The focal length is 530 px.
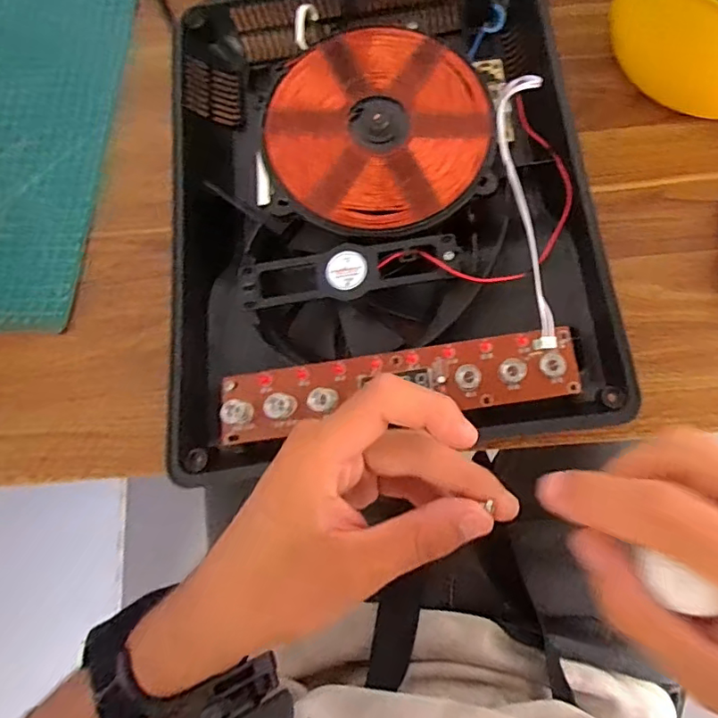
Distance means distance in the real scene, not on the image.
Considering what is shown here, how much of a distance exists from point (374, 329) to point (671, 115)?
0.27 m

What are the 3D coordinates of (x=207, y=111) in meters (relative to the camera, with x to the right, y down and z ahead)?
(-0.110, -0.184, 0.389)

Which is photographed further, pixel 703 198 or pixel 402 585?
pixel 402 585

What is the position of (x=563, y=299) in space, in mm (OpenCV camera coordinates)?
(133, -39, 326)

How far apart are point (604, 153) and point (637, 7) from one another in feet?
0.34

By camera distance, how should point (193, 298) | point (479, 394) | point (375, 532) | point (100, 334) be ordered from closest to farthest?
point (375, 532) < point (479, 394) < point (193, 298) < point (100, 334)

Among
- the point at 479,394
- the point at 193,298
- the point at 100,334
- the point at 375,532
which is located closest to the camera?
the point at 375,532

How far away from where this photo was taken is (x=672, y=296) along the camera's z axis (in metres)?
0.33

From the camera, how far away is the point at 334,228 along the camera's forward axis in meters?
0.34

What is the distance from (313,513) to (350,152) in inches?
9.00

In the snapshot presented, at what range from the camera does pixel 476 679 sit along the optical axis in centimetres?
42.2

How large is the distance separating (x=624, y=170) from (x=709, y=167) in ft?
0.20

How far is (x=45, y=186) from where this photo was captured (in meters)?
0.45

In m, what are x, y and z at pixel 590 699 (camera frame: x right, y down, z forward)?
(0.172, 0.243, 0.412)

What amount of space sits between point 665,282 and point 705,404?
83mm

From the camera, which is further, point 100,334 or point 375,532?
point 100,334

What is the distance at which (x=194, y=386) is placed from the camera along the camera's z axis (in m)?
0.36

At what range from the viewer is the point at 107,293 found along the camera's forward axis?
431 mm

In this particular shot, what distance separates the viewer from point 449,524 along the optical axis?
218 mm

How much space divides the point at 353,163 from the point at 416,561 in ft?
0.79

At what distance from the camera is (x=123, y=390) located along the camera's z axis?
0.42 metres

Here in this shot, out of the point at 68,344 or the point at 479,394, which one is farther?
the point at 68,344

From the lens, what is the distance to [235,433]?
0.34 metres
